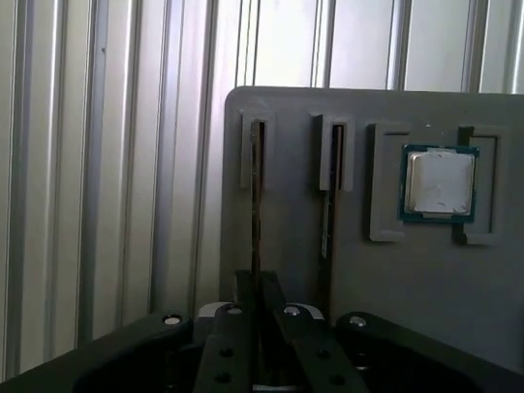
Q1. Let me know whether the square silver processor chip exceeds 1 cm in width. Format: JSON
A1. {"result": true}

